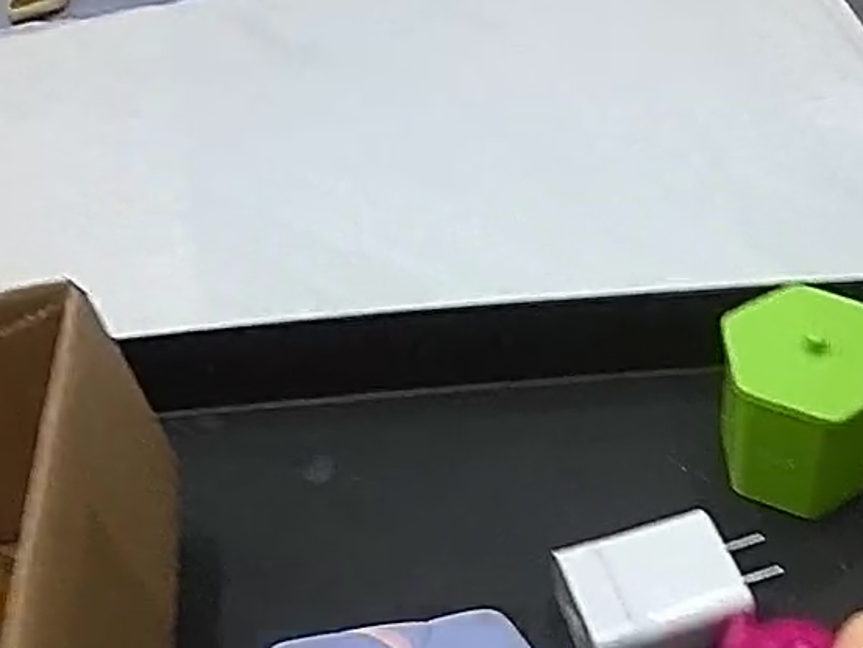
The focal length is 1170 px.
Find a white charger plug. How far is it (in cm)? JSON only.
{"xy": [656, 592], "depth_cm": 29.7}
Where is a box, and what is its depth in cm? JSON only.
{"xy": [78, 592], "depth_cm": 24.2}
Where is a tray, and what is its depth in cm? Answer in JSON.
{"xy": [406, 483], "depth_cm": 35.9}
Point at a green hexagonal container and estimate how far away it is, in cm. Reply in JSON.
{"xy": [807, 420], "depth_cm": 30.3}
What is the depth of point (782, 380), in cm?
31.0
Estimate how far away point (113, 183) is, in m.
0.522
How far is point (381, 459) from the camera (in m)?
0.367
